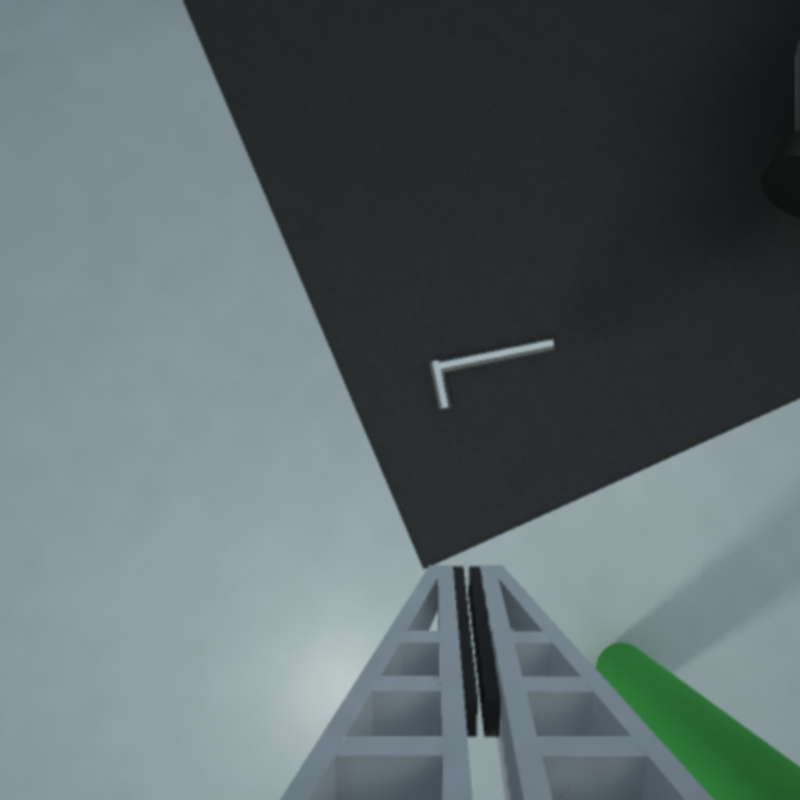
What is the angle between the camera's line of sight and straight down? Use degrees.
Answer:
11 deg
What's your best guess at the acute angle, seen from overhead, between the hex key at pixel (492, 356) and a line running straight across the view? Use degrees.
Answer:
11 deg
